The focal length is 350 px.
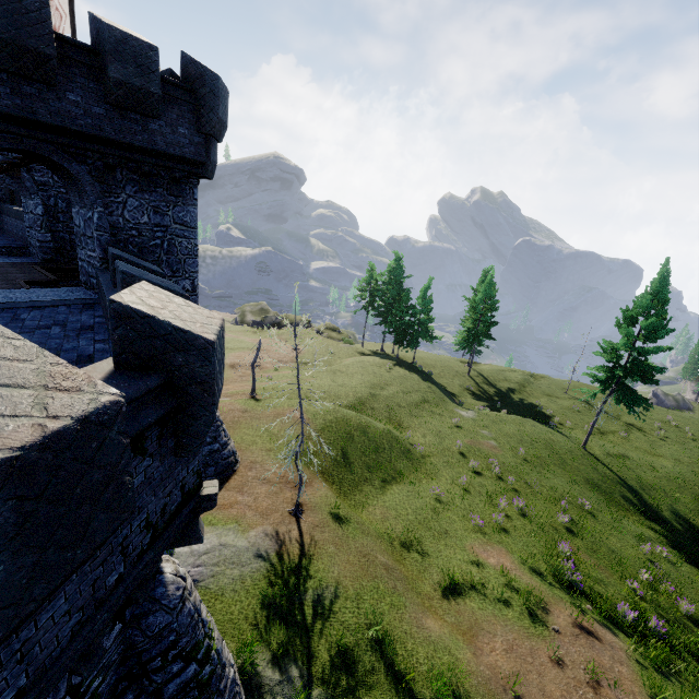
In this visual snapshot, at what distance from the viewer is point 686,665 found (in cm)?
1264

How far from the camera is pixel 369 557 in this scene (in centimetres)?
1333

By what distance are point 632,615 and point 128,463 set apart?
19105mm

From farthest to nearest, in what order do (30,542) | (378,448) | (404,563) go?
(378,448) > (404,563) > (30,542)

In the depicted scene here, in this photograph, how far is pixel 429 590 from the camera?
13312 millimetres

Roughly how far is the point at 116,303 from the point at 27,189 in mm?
17042

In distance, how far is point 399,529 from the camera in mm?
15641

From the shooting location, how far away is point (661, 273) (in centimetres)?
2445

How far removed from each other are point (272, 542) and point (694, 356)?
90891 mm

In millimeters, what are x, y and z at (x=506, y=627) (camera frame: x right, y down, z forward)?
(5385, 9550, 12008)

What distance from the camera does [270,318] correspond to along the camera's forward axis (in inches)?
2435

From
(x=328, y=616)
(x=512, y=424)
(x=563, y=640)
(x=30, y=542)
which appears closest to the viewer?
(x=30, y=542)

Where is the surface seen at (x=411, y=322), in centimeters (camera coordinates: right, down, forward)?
(748, -324, 4238)

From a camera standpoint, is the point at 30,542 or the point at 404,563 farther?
the point at 404,563

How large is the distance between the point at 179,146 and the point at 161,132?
649 millimetres

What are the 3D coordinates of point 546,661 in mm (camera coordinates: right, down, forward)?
(6227, 9849, 11039)

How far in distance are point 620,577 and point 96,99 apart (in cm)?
2738

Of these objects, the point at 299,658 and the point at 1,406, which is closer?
the point at 1,406

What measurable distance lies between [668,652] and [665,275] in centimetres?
2258

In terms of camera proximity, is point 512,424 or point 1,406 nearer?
point 1,406

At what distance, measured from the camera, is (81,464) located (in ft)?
8.77

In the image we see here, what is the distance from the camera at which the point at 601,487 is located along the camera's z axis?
24.7m

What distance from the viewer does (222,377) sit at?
597 cm
